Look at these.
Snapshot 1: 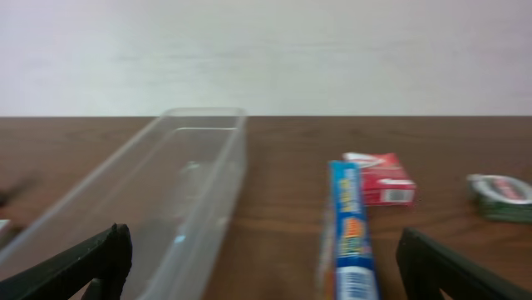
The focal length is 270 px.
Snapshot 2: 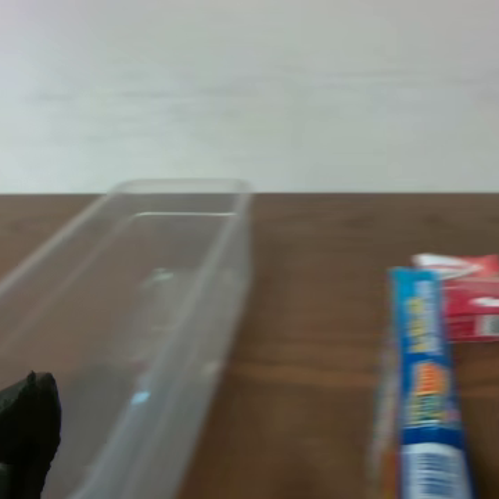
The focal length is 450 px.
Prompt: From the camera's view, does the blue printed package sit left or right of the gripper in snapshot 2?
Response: Right

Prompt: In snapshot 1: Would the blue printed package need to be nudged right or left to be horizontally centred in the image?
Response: Left

